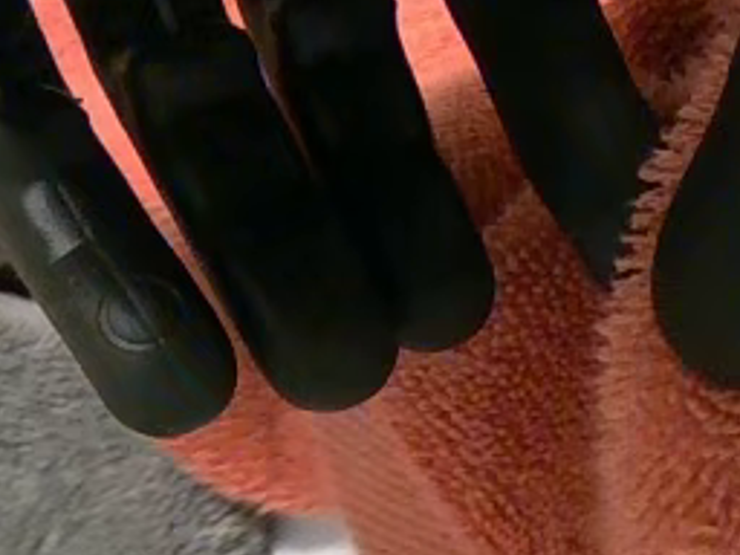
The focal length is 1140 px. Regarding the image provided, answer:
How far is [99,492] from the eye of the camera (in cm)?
21.5

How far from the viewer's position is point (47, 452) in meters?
0.220

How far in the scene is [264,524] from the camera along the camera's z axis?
19.9 cm

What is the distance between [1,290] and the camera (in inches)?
9.40
